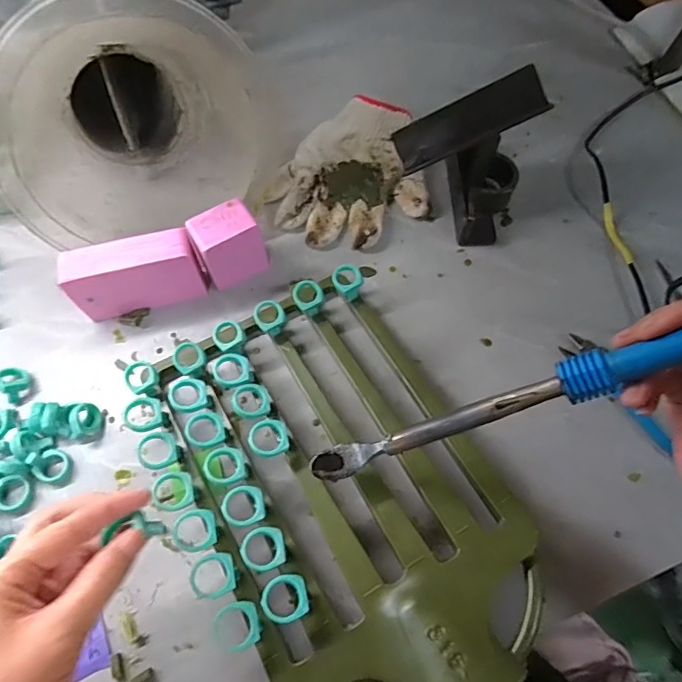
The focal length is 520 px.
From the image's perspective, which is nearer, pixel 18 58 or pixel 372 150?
pixel 18 58

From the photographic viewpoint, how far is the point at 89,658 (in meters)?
0.358

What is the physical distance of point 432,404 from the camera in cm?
41.0

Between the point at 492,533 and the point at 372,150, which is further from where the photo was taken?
the point at 372,150

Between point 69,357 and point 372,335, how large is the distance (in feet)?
0.899

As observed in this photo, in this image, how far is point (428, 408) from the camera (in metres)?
0.409

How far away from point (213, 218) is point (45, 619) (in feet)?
1.022

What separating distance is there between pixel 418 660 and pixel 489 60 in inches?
27.09

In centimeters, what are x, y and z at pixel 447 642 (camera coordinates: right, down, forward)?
(6.4, 18.1, 30.9)

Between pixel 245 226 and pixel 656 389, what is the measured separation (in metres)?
0.328

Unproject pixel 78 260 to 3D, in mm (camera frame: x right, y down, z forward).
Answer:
(-217, -66, 427)

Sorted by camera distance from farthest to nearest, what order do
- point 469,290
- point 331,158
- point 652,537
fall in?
point 331,158, point 469,290, point 652,537

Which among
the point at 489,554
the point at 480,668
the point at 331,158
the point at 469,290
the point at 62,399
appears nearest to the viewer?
the point at 480,668

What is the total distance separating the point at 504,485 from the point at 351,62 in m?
0.568

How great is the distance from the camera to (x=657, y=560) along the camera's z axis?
1.268 feet

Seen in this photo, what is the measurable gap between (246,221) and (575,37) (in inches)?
20.26

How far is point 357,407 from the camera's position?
0.431 meters

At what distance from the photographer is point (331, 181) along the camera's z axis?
542 millimetres

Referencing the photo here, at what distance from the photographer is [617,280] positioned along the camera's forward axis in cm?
50.1

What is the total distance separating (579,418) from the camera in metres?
0.437

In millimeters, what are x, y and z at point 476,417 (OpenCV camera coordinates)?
(83, 47, 315)

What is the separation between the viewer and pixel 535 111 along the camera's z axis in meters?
0.452

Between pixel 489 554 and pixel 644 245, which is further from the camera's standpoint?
pixel 644 245
